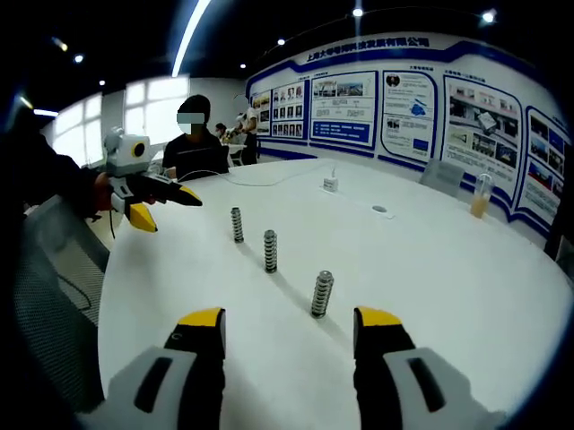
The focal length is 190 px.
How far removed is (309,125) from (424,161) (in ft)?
6.282

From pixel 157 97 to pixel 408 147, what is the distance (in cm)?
496.2

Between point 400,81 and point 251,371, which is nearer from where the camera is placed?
point 251,371

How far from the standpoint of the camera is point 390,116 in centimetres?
173.4

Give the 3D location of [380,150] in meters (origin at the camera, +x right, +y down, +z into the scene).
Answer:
(1.108, -0.873, 2.020)

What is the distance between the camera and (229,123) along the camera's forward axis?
14.026ft

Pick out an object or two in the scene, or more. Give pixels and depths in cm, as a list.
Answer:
- person (193, 144): 88.9 cm

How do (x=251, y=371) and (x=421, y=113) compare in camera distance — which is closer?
(x=251, y=371)

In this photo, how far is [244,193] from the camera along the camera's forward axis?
513 mm

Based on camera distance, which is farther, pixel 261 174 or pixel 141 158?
pixel 261 174

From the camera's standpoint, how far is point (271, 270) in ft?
0.783

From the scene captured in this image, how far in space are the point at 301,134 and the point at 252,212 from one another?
3049mm

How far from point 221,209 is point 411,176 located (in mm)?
2125

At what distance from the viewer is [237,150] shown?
218.3 cm

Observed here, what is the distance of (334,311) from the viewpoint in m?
0.183

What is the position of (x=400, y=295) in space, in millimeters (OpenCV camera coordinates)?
(139, 94, 197)

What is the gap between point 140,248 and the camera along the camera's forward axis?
0.843ft

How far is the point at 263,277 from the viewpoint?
0.756 feet
